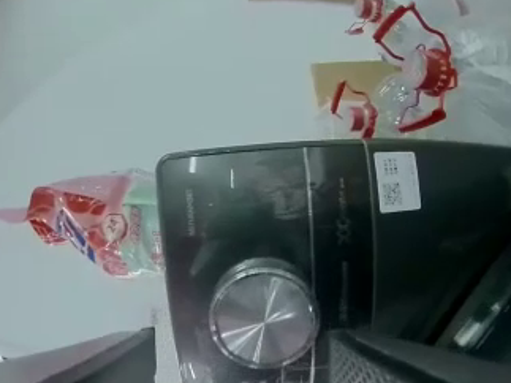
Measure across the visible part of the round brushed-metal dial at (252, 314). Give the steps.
True size ~ 6.2 cm
Edges: (209, 314), (317, 314)
Size in pixels = 317 - 209 = 108 px
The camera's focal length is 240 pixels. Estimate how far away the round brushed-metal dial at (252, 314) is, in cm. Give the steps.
Depth = focal length * true size / size in pixels = 240 * 6.2 / 108 = 13.8 cm
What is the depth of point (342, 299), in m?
0.141
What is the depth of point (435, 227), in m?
0.135
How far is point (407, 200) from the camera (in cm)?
13.6
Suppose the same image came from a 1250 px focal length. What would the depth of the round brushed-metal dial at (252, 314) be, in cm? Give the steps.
Depth = focal length * true size / size in pixels = 1250 * 6.2 / 108 = 71.8 cm
